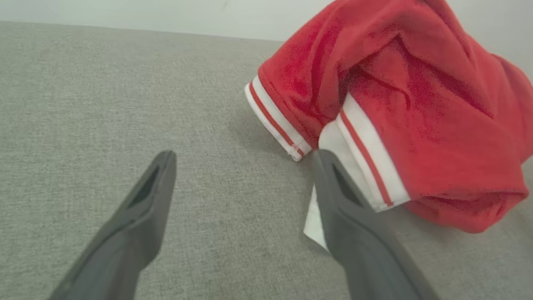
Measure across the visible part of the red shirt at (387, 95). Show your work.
True size ~ 16.4 cm
Edges: (308, 21), (508, 209)
Size in the image = sqrt((508 - 308)**2 + (209 - 21)**2) = 274 px
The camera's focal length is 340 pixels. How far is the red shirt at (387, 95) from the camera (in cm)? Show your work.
Depth = focal length * true size / size in the image = 340 * 16.4 / 274 = 20.4 cm
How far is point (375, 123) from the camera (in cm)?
19.2
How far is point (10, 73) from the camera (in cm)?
26.0
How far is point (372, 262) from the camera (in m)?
0.072
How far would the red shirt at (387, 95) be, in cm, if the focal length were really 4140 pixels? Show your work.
Depth = focal length * true size / size in the image = 4140 * 16.4 / 274 = 247.8 cm
